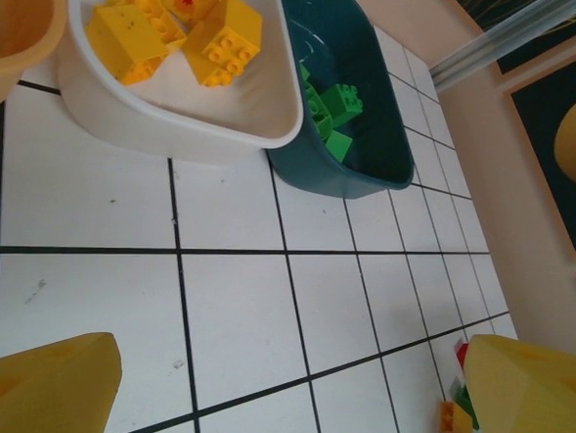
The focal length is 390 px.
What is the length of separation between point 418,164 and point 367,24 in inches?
8.75

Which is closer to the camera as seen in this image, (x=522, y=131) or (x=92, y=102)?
(x=92, y=102)

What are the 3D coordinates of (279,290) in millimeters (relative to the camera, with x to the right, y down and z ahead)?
(-7, 58, 306)

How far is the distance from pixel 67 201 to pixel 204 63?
6.04 inches

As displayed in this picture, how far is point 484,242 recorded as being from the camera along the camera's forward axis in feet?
2.195

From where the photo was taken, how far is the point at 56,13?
17.7 centimetres

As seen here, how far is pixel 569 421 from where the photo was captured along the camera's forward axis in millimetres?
61

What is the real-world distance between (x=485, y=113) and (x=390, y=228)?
450 millimetres

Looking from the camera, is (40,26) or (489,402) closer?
(489,402)

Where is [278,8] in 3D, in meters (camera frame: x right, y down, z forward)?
(-0.008, -0.173, 0.318)

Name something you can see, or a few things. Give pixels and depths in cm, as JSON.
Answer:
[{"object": "desk", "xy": [229, 317], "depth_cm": 26.7}, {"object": "white tray", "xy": [171, 131], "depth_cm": 22.3}]

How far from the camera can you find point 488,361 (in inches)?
3.31

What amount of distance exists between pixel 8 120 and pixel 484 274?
0.641m

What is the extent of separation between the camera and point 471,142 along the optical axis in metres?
0.762

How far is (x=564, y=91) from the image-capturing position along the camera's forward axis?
662 mm

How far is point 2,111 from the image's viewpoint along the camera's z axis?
209 millimetres

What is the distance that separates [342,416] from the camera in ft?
1.013

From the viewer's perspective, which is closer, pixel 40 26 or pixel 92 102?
pixel 40 26
